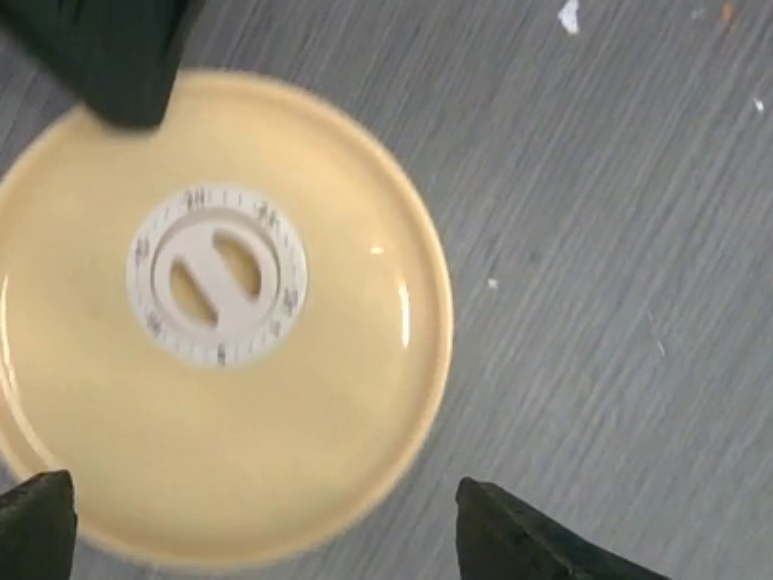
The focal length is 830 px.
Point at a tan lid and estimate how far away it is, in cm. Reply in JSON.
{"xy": [207, 289], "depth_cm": 19.5}
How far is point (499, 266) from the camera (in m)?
0.257
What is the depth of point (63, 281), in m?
0.197
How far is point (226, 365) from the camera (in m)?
0.199
